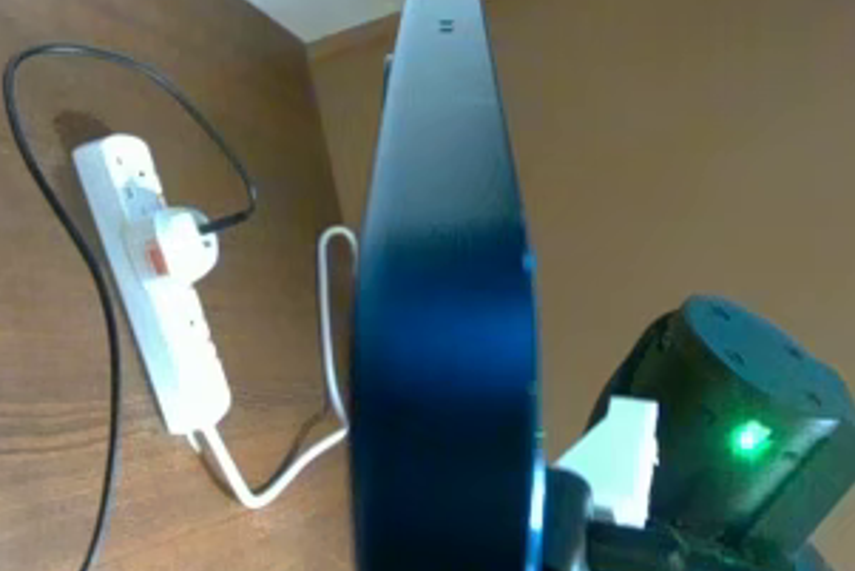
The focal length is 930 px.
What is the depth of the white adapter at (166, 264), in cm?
63.9
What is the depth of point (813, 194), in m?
0.899
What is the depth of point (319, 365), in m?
0.908
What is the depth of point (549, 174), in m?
0.982
